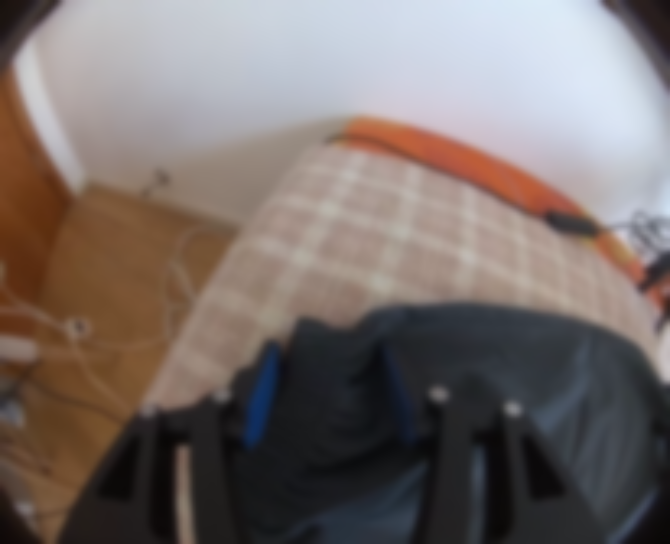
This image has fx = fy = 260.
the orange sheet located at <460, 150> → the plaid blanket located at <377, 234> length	17.5 cm.
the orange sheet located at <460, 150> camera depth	22.9 cm.
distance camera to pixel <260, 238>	15.4 cm.
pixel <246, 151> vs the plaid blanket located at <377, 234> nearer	The plaid blanket located at <377, 234>.
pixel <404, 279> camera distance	14.0 cm.
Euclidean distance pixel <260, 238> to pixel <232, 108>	29.6 cm.
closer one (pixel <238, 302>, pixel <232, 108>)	Pixel <238, 302>.
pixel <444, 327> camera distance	11.8 cm.
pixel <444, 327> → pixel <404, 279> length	3.6 cm.
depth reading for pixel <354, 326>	12.5 cm.
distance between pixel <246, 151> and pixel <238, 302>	34.9 cm.
